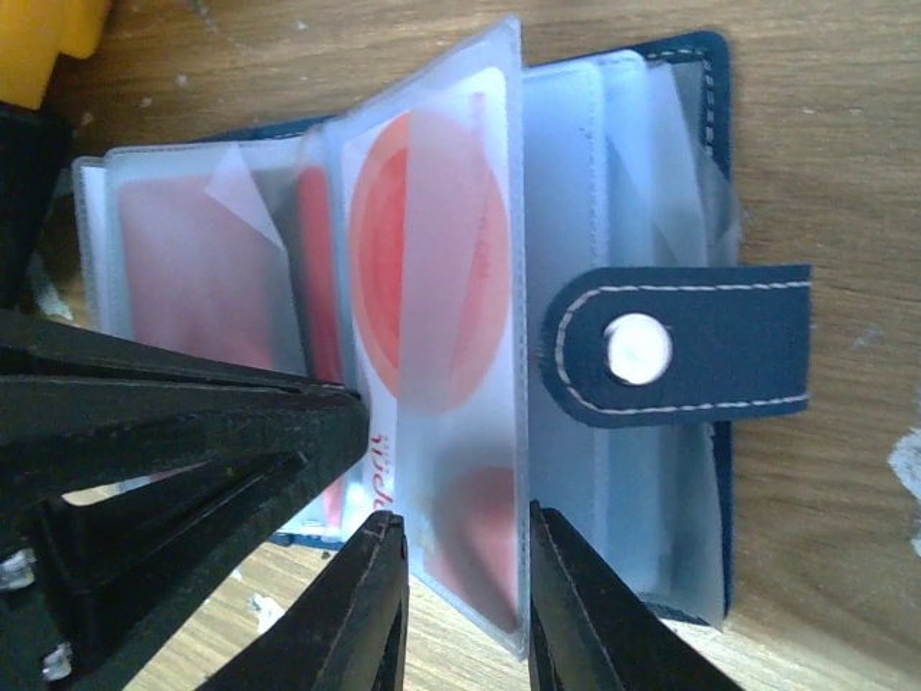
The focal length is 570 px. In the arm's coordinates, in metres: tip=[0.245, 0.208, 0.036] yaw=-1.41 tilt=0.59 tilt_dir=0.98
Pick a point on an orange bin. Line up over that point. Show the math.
Orange bin: at (39, 29)
Where the gripper would land: (465, 541)
Error right in the image ≈ -0.106 m
Error up in the image ≈ 0.105 m
Image right, in the arm's axes = (cos(yaw), sin(yaw)) = (cos(-1.41), sin(-1.41)) = (0.160, -0.987)
Image up, in the arm's axes = (-sin(yaw), cos(yaw)) = (0.987, 0.160)
Move = error right × image right + error up × image up = -0.106 × (0.160, -0.987) + 0.105 × (0.987, 0.160) = (0.087, 0.121) m
New position = tip + move = (0.245, 0.208) + (0.087, 0.121) = (0.332, 0.329) m
Length of the move = √(0.087² + 0.121²) = 0.149 m
Lined up to begin with (within 0.02 m)? 0.149 ≥ 0.02, so no
